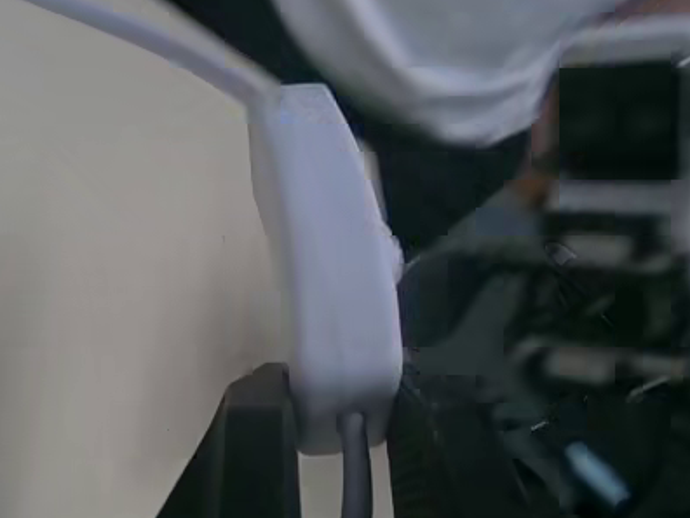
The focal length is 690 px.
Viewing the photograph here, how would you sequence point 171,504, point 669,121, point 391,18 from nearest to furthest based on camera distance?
point 171,504, point 669,121, point 391,18

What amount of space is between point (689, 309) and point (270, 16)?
52.5cm

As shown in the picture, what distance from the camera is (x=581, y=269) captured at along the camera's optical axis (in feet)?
0.772

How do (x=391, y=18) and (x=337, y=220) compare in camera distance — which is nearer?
(x=337, y=220)

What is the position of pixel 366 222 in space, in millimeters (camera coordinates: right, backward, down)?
(3, -95, -5)

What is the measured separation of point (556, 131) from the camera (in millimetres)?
224

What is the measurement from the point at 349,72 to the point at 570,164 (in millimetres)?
465

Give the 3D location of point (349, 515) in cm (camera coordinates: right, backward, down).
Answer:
(0.1, -8.0, 3.1)

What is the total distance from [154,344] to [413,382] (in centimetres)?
21.7

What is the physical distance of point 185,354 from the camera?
0.963 ft

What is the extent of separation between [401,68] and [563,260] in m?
0.444

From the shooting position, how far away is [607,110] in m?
0.216

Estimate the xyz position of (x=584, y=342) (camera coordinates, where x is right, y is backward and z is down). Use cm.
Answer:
(8.0, -23.5, 2.8)

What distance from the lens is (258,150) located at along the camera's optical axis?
0.104 meters

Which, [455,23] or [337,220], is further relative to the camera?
[455,23]

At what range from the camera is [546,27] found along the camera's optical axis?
0.650 m

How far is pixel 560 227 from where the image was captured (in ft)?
0.772

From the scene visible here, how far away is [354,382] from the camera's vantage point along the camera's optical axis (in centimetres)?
8.5

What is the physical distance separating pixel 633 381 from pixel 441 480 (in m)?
0.183

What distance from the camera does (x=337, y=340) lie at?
8.6 centimetres

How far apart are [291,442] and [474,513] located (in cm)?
2.1

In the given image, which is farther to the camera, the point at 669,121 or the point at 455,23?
the point at 455,23

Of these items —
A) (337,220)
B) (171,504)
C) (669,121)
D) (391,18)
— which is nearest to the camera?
(171,504)
